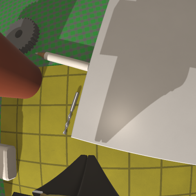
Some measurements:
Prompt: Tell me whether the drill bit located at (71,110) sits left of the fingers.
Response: yes

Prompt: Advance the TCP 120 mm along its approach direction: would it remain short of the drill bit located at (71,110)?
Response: no

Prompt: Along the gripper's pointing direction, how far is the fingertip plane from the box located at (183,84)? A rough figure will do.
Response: 4 cm

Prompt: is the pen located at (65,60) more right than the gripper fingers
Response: no

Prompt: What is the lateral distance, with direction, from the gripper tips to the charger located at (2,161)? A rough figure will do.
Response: left by 12 cm

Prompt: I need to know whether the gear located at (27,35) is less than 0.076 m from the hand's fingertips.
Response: no

